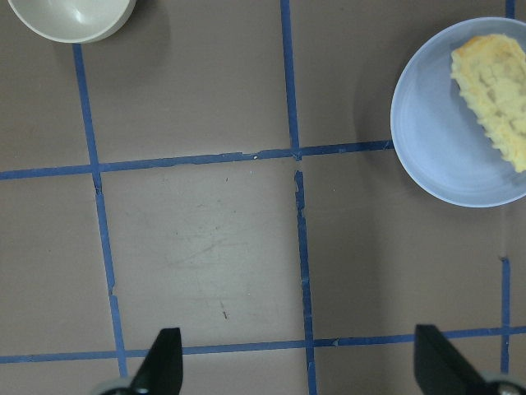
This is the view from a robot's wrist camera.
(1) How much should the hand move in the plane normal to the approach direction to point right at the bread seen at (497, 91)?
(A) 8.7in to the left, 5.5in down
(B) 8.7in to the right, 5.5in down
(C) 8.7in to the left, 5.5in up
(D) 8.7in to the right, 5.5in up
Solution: (D) 8.7in to the right, 5.5in up
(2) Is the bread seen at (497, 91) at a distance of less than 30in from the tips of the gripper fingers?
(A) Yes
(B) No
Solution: (A) Yes
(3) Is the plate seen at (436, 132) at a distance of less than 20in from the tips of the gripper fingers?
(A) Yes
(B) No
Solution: (A) Yes
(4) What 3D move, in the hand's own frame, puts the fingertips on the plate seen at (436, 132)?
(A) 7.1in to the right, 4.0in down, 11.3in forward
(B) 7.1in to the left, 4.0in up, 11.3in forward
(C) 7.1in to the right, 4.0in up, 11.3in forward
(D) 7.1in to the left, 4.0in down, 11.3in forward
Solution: (C) 7.1in to the right, 4.0in up, 11.3in forward
